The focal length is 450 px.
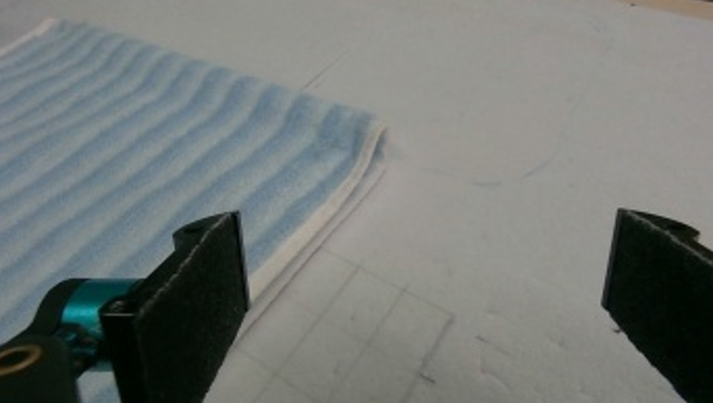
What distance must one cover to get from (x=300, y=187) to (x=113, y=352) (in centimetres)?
13.9

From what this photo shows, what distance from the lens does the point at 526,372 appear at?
136 millimetres

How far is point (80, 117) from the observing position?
0.248m

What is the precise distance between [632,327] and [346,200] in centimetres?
12.4

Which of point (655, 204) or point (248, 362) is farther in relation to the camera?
point (655, 204)

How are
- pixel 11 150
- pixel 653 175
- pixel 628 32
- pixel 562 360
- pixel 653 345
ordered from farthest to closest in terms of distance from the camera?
1. pixel 628 32
2. pixel 11 150
3. pixel 653 175
4. pixel 562 360
5. pixel 653 345

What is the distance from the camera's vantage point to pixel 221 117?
23.8 centimetres

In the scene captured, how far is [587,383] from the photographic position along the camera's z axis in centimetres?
13.2

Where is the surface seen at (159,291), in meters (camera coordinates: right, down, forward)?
(-0.030, 0.014, 0.069)

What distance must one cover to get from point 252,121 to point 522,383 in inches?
6.81

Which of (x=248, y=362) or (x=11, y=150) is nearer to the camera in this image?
(x=248, y=362)

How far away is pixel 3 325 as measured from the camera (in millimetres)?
165

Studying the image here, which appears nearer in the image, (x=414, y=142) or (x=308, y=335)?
(x=308, y=335)

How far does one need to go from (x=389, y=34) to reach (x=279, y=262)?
0.176 metres

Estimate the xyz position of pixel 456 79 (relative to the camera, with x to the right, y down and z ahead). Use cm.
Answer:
(5.4, -6.6, 24.6)

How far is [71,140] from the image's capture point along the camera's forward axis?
235 mm

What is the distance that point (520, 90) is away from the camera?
9.23 inches

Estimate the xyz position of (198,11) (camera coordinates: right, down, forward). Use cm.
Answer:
(-11.0, -13.3, 32.6)

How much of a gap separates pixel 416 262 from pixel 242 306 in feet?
0.271

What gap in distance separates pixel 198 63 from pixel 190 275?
22.9 cm

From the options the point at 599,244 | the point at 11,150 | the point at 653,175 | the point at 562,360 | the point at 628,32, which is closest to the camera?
the point at 562,360

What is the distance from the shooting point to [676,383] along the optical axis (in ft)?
0.244

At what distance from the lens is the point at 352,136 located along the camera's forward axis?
220 millimetres
